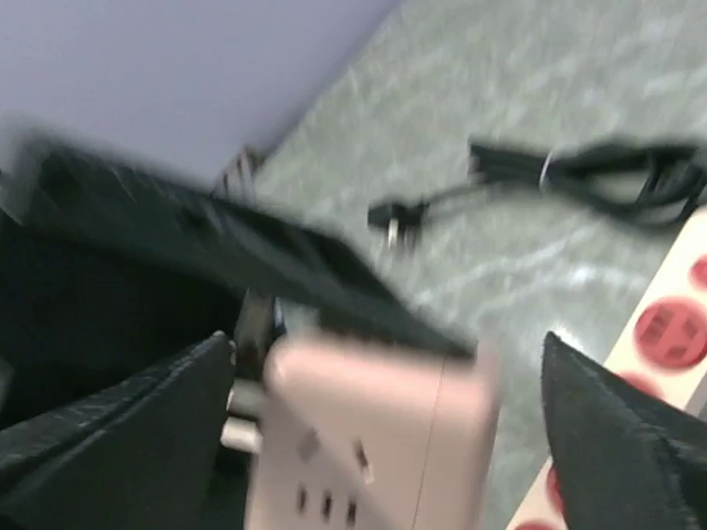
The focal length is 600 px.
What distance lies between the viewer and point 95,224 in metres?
0.16

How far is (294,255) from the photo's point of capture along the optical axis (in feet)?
0.61

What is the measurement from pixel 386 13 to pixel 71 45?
0.34 m

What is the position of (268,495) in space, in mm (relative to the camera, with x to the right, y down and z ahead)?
(-21, 59, 154)

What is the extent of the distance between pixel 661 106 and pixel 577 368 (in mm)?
319

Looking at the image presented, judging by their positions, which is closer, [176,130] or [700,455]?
[700,455]

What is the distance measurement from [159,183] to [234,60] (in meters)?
0.58

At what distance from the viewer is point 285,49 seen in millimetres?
695

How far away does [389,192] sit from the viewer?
1.778 feet

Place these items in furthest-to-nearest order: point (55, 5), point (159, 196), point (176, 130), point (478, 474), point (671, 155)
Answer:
1. point (176, 130)
2. point (55, 5)
3. point (671, 155)
4. point (159, 196)
5. point (478, 474)

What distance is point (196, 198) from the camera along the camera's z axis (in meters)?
0.16

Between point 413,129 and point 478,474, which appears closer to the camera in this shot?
point 478,474

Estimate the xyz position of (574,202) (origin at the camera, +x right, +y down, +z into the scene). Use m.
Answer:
(0.148, -0.042, 0.392)

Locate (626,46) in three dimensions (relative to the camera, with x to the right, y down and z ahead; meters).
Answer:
(0.189, -0.151, 0.403)

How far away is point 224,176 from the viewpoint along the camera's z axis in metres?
0.80

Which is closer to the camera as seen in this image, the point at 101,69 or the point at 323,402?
the point at 323,402

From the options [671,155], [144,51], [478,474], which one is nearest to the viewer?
[478,474]

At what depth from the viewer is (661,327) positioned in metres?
0.29

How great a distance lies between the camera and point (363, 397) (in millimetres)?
145

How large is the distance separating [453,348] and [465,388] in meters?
0.01

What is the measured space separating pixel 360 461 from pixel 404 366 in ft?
0.08

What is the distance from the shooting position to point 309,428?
15.0cm

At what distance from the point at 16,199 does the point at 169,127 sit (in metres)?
0.61
